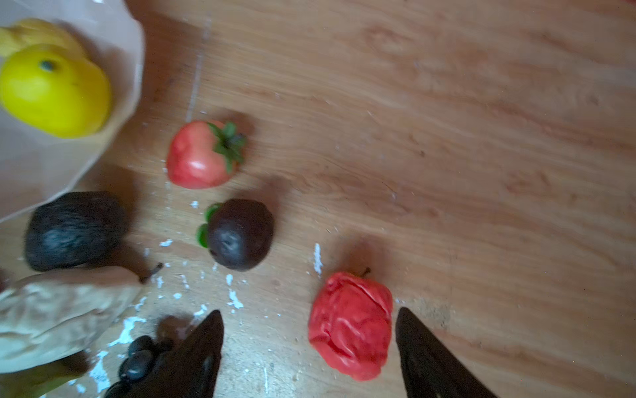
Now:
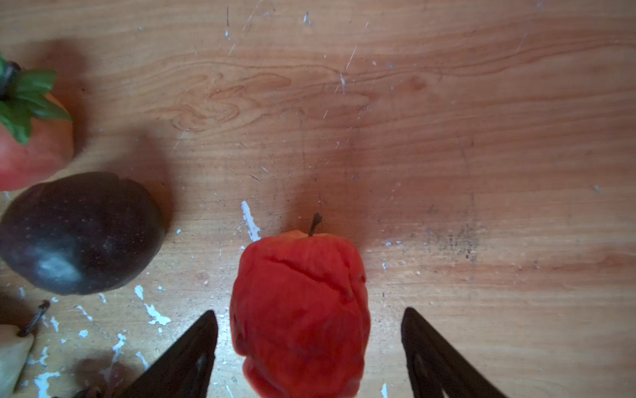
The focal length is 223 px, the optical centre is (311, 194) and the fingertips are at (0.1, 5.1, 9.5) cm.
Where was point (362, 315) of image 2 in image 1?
[390, 331]
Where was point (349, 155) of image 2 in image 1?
[387, 238]
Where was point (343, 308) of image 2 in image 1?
[385, 323]
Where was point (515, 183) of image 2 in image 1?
[475, 288]
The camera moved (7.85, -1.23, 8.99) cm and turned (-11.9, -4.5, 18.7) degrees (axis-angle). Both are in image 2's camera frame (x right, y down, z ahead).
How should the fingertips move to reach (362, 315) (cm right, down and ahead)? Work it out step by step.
Same point in image 1: (390, 331)
Lens distortion: small
Corrected for the turn = (390, 331) rotated by (11.9, 4.5, -18.7) degrees = (433, 246)
Disparity in x = 433 - 362 = 71 px
Pixels from centre = 433 - 311 = 122 px
Depth = (focal length * move right - pixels from centre * move ahead) / disparity = (223 * 7.85 - 122 * 8.99) / 71 = (1750.55 - 1096.78) / 71 = 653.77 / 71 = 9.2 cm
Right of the camera: about 2.1 cm
Down from the camera: about 4.7 cm
From the fingertips = (right, down, depth) - fingertips = (2.1, 4.7, 9.2) - (0.1, 5.1, 9.5) = (2.0, -0.4, -0.3) cm
If I closed now, would that point be between the fingertips? maybe
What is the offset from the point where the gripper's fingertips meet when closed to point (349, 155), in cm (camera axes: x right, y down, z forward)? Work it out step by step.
Same point in image 1: (387, 238)
Lens distortion: small
Corrected for the turn = (387, 238) rotated by (11.9, 4.5, -18.7) degrees = (409, 162)
Disparity in x = 409 - 349 = 60 px
Pixels from centre = 409 - 311 = 98 px
Depth = (focal length * move right - pixels from centre * move ahead) / disparity = (223 * 7.85 - 98 * 8.99) / 60 = (1750.55 - 881.02) / 60 = 869.53 / 60 = 14.5 cm
Right of the camera = (x - centre x) * depth / focal length = (349 - 311) * 14.5 / 223 = 2.5 cm
Down from the camera = (y - centre y) * depth / focal length = (155 - 194) * 14.5 / 223 = -2.5 cm
From the fingertips = (right, down, depth) - fingertips = (2.5, -2.5, 14.5) - (0.1, 5.1, 9.5) = (2.4, -7.6, 5.0) cm
If I closed now, would that point be between the fingertips? no
